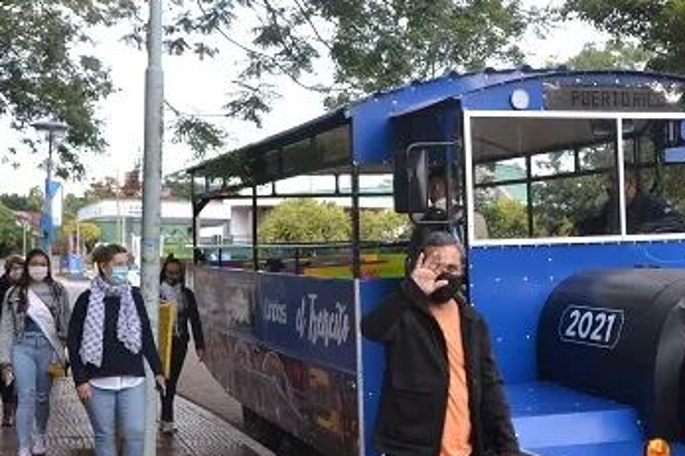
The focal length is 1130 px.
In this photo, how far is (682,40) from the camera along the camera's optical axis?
1620cm

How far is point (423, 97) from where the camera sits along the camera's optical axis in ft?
20.2

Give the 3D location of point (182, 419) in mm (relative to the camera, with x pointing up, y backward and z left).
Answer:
(-1841, -11014, 1530)

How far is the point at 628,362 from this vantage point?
4.76 m

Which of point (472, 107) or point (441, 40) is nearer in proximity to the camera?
point (472, 107)

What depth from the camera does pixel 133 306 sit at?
22.9 ft

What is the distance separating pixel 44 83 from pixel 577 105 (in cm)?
1276

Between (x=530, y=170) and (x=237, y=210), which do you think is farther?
(x=237, y=210)

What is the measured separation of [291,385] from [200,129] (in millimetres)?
2767

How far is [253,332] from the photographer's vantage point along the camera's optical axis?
893cm

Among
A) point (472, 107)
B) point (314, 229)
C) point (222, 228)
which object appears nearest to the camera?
point (472, 107)

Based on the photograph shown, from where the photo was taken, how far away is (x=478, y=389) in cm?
423

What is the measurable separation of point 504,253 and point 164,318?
16.9 ft

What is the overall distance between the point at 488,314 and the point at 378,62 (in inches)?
192

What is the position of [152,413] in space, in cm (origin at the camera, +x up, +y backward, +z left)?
(-121, -748, 123)

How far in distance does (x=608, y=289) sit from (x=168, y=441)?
17.8ft

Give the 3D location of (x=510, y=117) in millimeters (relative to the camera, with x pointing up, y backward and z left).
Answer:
(550, -5566, -835)

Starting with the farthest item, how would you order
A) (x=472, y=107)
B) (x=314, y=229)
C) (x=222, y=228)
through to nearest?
1. (x=222, y=228)
2. (x=314, y=229)
3. (x=472, y=107)

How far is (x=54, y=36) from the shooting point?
650 inches

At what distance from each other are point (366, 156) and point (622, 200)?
1.40m

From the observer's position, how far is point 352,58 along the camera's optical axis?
10087mm

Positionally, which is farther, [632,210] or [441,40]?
[441,40]

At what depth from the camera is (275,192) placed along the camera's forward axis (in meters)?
8.91
